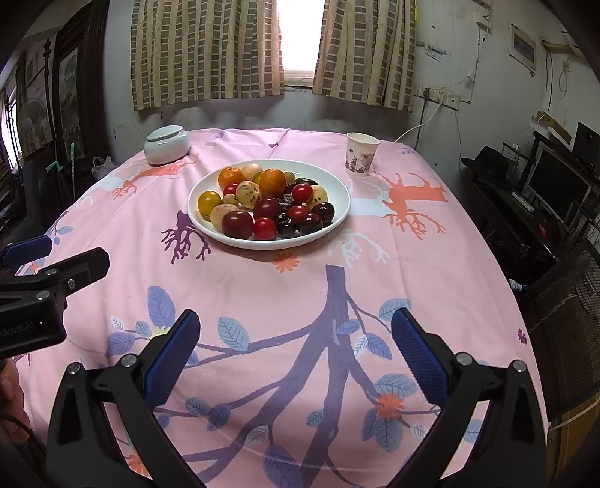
The image puts the spot at pixel (166,418) at a depth of 13 cm.
The z-distance from the camera to the spot at pixel (266,356) is 20 cm.
Between the spot at pixel (324,367) and the spot at pixel (145,302), the object deeper in the scene is the spot at pixel (145,302).
For the spot at pixel (311,247) versus the spot at pixel (279,279), the deeper object is the spot at pixel (311,247).
Looking through the camera, the spot at pixel (437,101) is about 86 cm away.
The distance from the spot at pixel (279,279) to the spot at pixel (266,356) is 9 cm.
